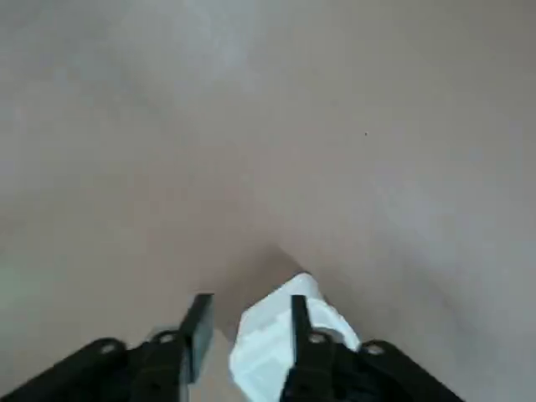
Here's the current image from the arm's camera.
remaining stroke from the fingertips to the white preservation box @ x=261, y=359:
21.6 cm
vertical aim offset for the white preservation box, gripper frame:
down 16.5 cm
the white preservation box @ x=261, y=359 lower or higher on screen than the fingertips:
lower
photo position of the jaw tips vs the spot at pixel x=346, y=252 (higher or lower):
lower
